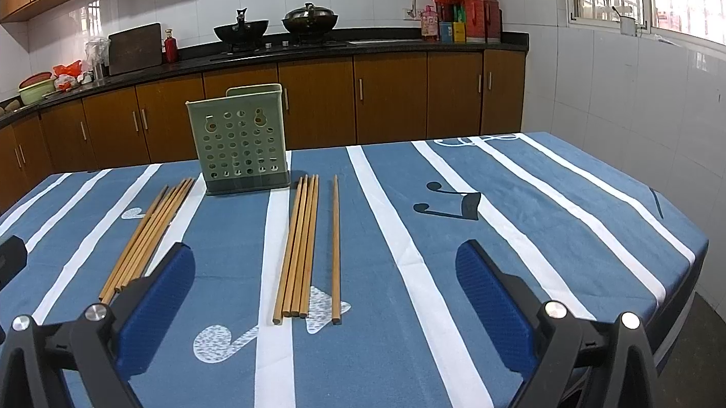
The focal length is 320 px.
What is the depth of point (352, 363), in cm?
19.2
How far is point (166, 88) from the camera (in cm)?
140.5
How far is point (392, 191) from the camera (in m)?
0.428
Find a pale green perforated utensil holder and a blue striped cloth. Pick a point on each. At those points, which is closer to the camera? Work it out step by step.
Pale green perforated utensil holder: at (239, 135), depth ≈ 41.7 cm
Blue striped cloth: at (378, 400), depth ≈ 16.1 cm
Compare the depths: 16.1 < 41.7
Closer: blue striped cloth
